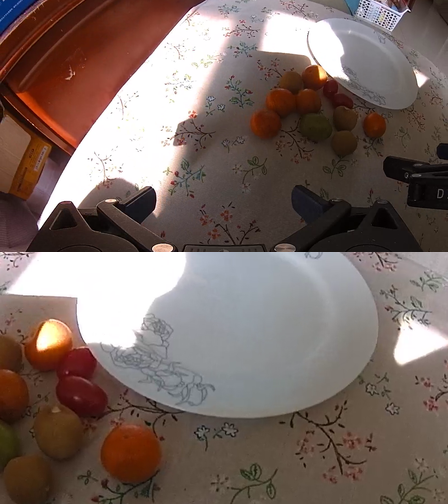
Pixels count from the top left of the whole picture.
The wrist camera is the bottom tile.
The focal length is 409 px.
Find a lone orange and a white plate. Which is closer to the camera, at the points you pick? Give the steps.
Lone orange: pixel (130, 454), depth: about 19.6 cm
White plate: pixel (282, 310), depth: about 26.4 cm
Depths: 19.6 < 26.4
Closer to the camera: lone orange
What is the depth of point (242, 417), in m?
0.23
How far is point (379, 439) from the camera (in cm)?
21.7
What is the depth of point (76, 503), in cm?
20.6
